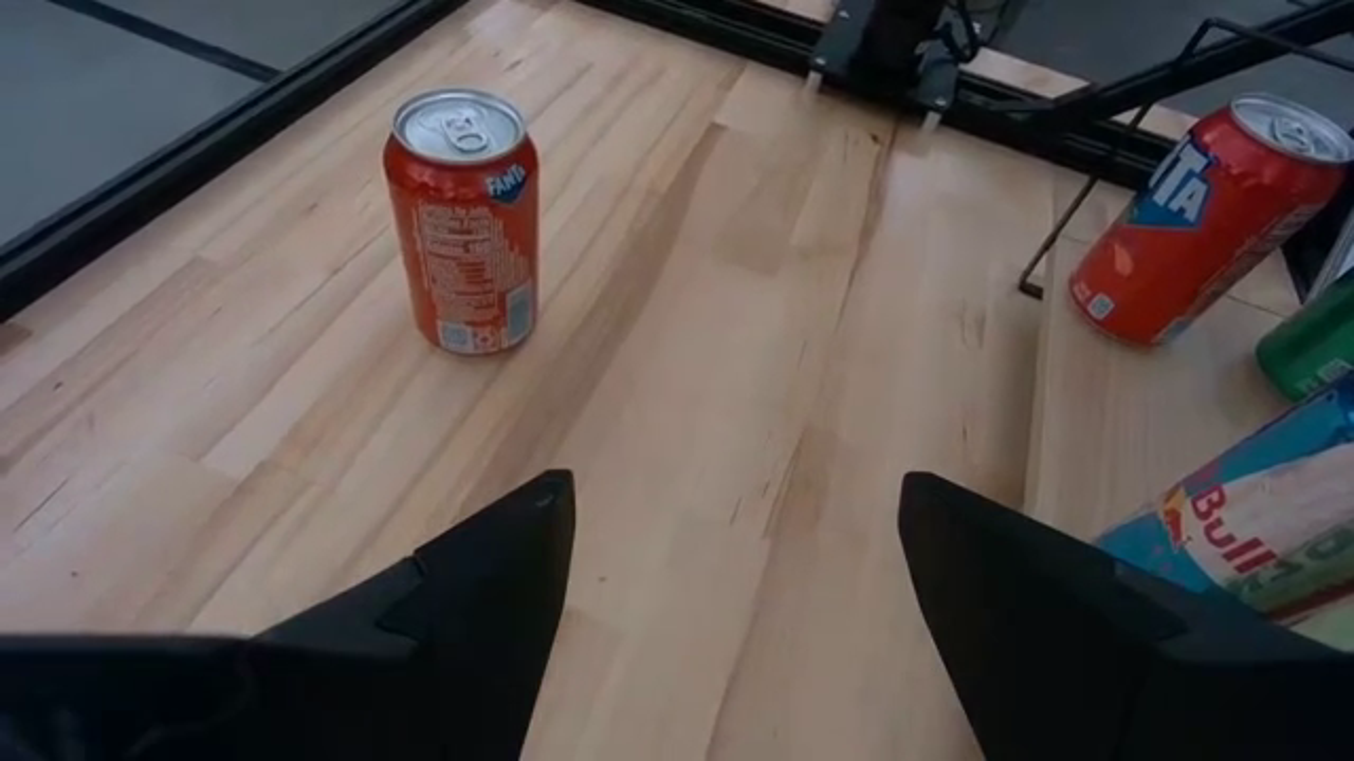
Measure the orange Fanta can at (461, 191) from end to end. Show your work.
Actual size ≈ 12.6 cm
Opposite edges: (461, 89), (461, 354)
Size in pixels = 354 - 89 = 265 px
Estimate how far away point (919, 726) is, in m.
0.287
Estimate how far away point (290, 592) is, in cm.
27.8
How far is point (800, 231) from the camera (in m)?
0.477
